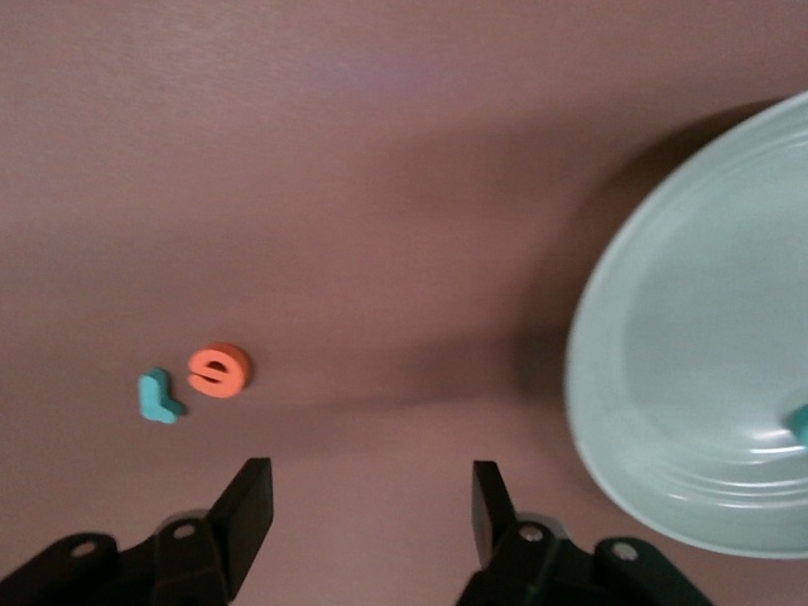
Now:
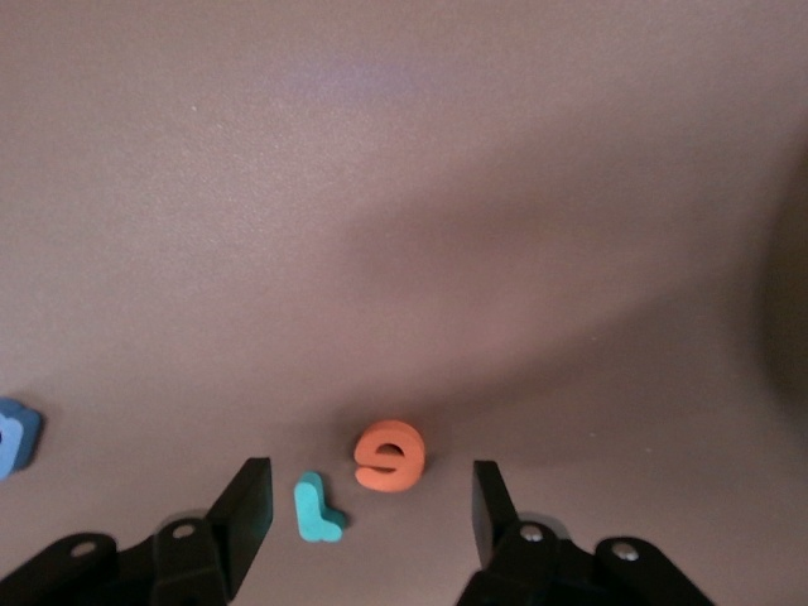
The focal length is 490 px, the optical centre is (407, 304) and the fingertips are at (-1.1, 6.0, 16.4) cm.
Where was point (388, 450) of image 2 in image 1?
[215, 366]
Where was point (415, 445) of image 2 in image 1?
[237, 366]
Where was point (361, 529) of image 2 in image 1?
[194, 418]
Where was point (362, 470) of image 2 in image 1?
[194, 376]
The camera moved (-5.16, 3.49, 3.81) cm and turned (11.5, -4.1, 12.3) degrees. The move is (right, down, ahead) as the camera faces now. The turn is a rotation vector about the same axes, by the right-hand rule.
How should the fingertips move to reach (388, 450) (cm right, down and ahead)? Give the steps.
Match in image 1: (215, 366)
Lens distortion: small
With the camera's turn undone = (215, 366) rotated by (-11.5, 4.1, -12.3) degrees = (274, 504)
Shift in x = 274 - 388 = -114 px
Pixels from centre = 274 - 407 = -133 px
Depth = (focal length × move right - pixels from centre × move ahead) / shift = (490 × (-5.16) - (-133) × 3.81) / (-114) = (-2528.4 - (-506.73)) / (-114) = -2021.67 / (-114) = 17.7 cm
Right of the camera = (x - centre x) × depth / focal length = (388 - 407) × 17.7 / 490 = -0.7 cm
Down from the camera = (y - centre y) × depth / focal length = (450 - 304) × 17.7 / 490 = 5.3 cm
Offset = (right, down, depth) - fingertips = (-0.7, 5.3, 17.7) - (-1.1, 6.0, 16.4) = (0.4, -0.7, 1.3) cm
Between the fingers? maybe
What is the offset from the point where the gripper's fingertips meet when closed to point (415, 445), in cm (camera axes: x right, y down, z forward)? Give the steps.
Match in image 1: (237, 366)
Lens distortion: small
With the camera's turn undone = (237, 366) rotated by (-11.5, 4.1, -12.3) degrees = (295, 500)
Shift in x = 295 - 415 = -120 px
Pixels from centre = 295 - 407 = -112 px
Depth = (focal length × move right - pixels from centre × move ahead) / shift = (490 × (-5.16) - (-112) × 3.81) / (-120) = (-2528.4 - (-426.72)) / (-120) = -2101.68 / (-120) = 17.5 cm
Right of the camera = (x - centre x) × depth / focal length = (415 - 407) × 17.5 / 490 = 0.3 cm
Down from the camera = (y - centre y) × depth / focal length = (445 - 304) × 17.5 / 490 = 5.0 cm
Offset = (right, down, depth) - fingertips = (0.3, 5.0, 17.5) - (-1.1, 6.0, 16.4) = (1.4, -1.0, 1.1) cm
Between the fingers? maybe
